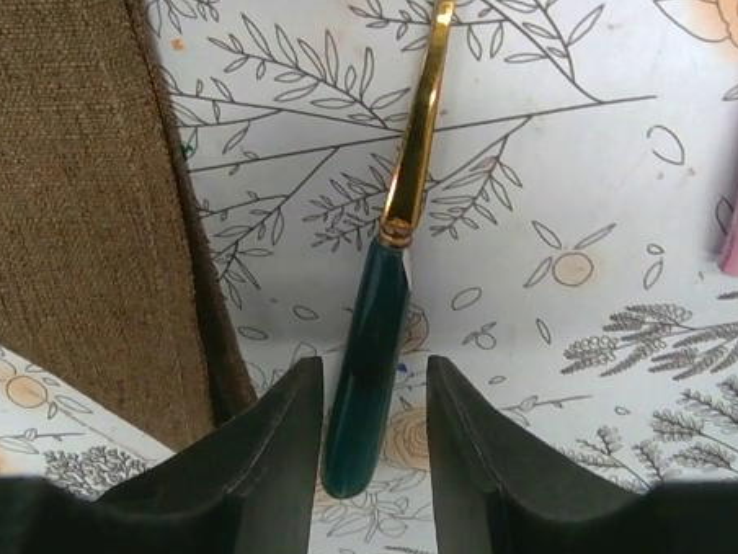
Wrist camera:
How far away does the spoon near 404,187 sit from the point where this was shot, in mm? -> Approximately 135mm.
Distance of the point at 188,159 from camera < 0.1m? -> No.
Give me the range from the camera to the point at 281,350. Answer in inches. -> That's 7in.
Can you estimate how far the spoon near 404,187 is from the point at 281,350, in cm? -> roughly 6cm
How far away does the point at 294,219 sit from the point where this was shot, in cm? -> 15cm, roughly.
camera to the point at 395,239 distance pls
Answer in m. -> That's 0.14m.
